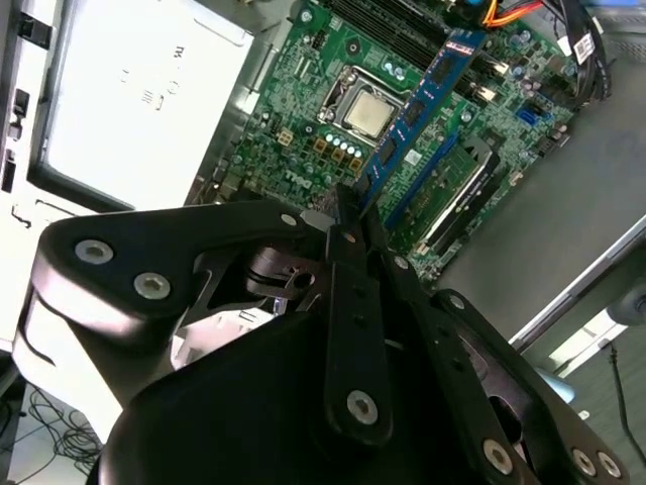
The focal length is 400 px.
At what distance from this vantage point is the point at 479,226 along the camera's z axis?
1.302 ft

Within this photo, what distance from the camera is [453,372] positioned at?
0.083 metres

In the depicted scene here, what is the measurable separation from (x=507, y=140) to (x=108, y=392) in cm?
36.8

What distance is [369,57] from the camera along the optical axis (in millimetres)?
319

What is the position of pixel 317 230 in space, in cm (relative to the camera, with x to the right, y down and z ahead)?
(-0.1, -0.3, 12.8)

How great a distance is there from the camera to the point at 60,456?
1800 mm

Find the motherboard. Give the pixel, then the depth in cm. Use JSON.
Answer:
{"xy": [303, 131], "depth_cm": 35.0}

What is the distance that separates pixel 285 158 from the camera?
0.363 metres

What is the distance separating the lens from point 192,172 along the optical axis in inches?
8.67

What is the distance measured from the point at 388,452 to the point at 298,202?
1.072 ft

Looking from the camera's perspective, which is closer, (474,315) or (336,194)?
(474,315)

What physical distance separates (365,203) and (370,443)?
0.103 metres

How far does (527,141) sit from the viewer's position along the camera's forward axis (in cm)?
35.4

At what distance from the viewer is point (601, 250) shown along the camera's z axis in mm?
248

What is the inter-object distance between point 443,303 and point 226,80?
149mm

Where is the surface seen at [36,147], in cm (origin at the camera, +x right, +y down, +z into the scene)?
(-15.0, -4.8, 20.8)

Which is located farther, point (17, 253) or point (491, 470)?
point (17, 253)

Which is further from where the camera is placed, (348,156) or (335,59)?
(348,156)
